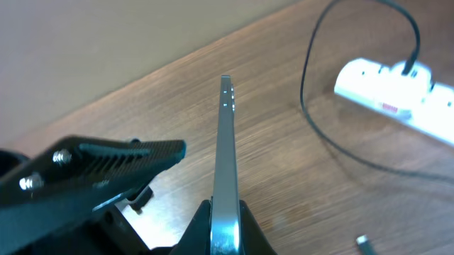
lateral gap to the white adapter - 22.4 centimetres to the right
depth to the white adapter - 28.1 centimetres
